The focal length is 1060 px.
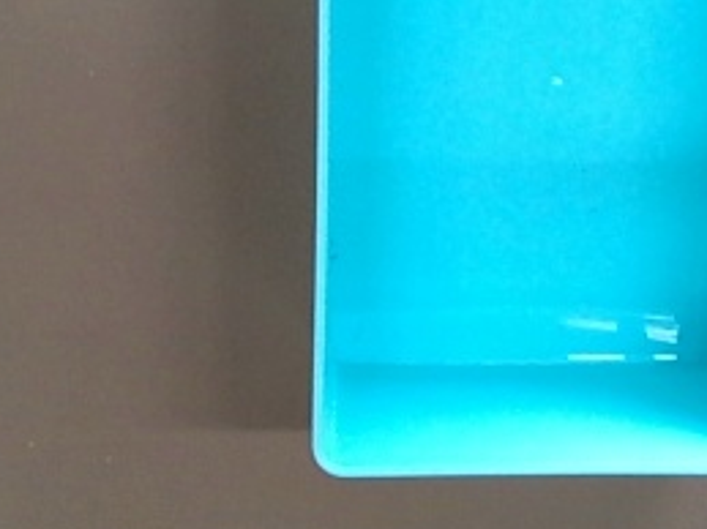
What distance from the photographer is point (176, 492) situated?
0.590m

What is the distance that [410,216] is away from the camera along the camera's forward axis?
549mm

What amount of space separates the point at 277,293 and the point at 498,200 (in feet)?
0.407

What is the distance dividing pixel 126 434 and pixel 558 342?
23.9cm

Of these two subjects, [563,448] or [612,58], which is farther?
[612,58]

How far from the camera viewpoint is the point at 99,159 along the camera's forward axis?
20.73 inches

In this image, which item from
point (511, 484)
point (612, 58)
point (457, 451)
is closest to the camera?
point (457, 451)

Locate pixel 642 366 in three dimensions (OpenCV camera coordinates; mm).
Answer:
(154, 54, 583)

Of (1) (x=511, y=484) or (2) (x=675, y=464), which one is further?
(1) (x=511, y=484)

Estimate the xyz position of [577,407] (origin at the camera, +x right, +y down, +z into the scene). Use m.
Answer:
(0.109, 0.070, 0.535)

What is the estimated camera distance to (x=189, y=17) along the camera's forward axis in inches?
20.01

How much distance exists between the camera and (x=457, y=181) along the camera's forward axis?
21.47 inches

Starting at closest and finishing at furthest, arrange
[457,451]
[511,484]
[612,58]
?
[457,451] → [612,58] → [511,484]

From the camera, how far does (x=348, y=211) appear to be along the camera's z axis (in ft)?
1.788

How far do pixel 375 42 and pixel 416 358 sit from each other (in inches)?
6.69

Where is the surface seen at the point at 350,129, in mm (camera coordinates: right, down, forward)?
(-2, -68, 532)

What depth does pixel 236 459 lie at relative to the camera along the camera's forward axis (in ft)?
1.922

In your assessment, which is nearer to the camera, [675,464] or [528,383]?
[675,464]

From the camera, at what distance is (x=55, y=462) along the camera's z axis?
0.579m

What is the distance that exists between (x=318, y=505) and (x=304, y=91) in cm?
23.4

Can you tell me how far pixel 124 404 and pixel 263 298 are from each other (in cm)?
9.8

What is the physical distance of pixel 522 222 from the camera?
55.5cm
